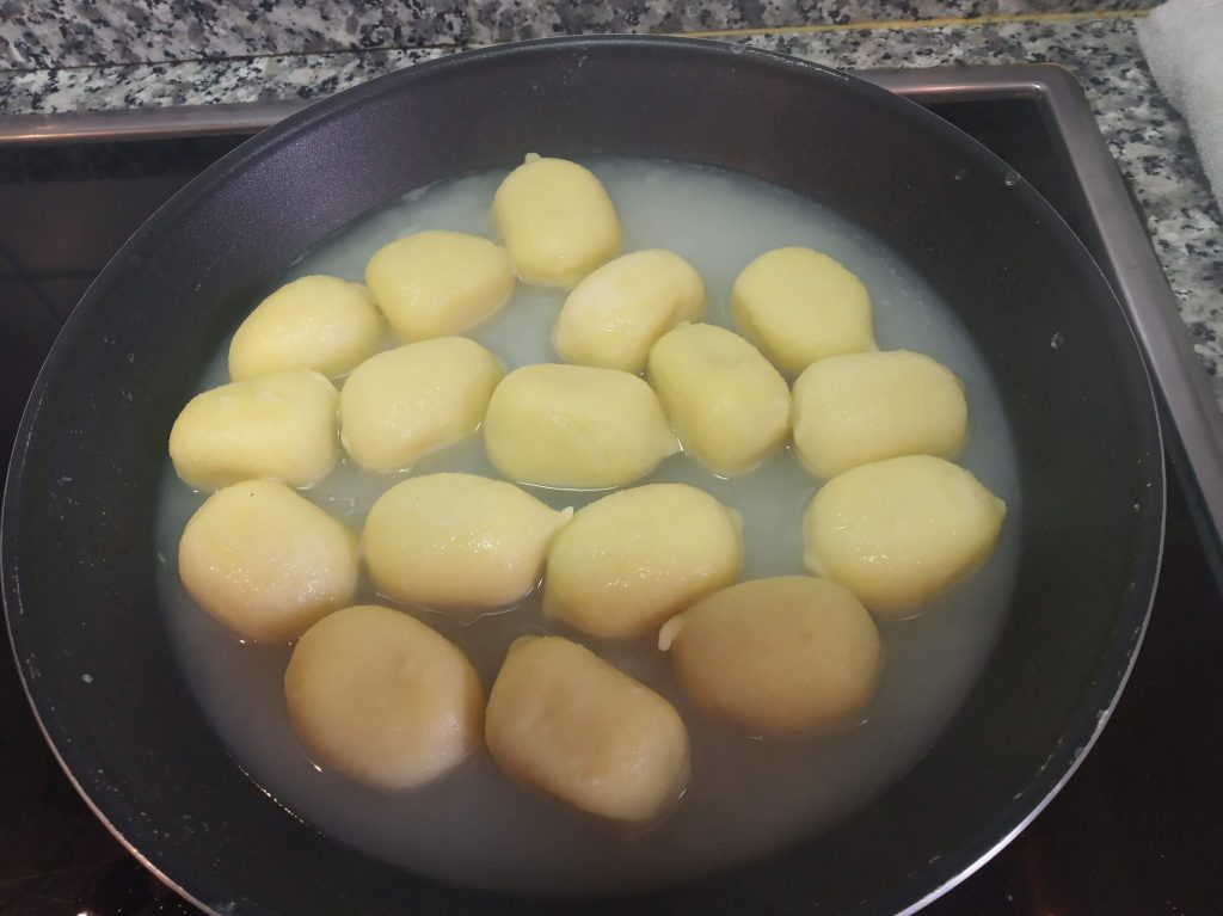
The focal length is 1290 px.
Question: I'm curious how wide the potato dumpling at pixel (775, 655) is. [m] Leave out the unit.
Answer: 0.040

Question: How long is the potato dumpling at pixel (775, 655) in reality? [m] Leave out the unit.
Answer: 0.056

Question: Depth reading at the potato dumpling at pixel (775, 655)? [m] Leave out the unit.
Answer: 0.324

